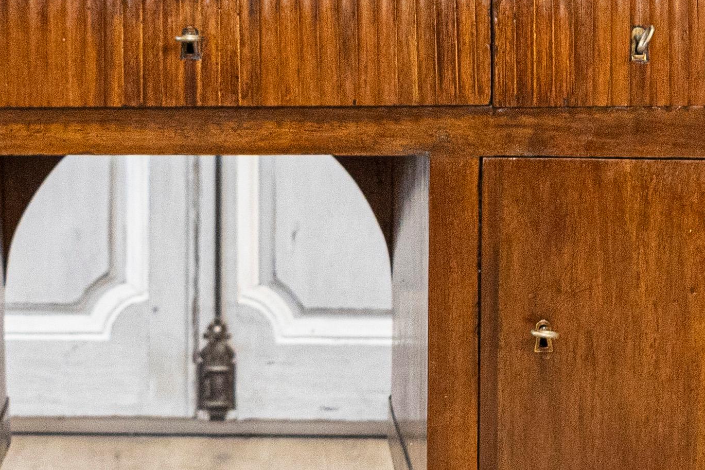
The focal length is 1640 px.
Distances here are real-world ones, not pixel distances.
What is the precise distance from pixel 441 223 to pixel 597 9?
250 millimetres

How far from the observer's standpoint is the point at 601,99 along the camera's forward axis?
162cm

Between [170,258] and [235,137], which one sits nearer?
[235,137]

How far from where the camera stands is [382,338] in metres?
3.43

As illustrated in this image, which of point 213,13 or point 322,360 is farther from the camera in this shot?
point 322,360

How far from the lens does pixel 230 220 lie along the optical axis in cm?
342

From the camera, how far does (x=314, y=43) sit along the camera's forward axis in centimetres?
161

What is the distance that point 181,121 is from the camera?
161cm

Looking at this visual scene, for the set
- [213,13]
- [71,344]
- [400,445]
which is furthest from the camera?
[71,344]

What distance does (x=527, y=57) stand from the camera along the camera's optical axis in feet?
5.29

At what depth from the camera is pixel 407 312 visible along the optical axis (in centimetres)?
192

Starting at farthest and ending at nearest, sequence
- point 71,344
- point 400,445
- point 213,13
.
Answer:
point 71,344 → point 400,445 → point 213,13

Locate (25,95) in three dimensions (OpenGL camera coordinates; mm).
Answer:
(-317, 137, -1581)

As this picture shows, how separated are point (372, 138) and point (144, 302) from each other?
6.07 ft

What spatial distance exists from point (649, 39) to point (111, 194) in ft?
6.35

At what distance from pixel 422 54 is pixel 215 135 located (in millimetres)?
214

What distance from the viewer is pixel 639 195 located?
1.63 meters

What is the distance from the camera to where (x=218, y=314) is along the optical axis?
3418 mm

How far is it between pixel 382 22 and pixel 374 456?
5.82 feet

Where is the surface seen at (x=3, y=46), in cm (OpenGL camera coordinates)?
(-34, 18, -158)

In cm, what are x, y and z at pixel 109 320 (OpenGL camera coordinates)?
(-51, -18, -340)

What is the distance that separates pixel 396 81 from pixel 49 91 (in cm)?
34

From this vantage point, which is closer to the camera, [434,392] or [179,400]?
[434,392]
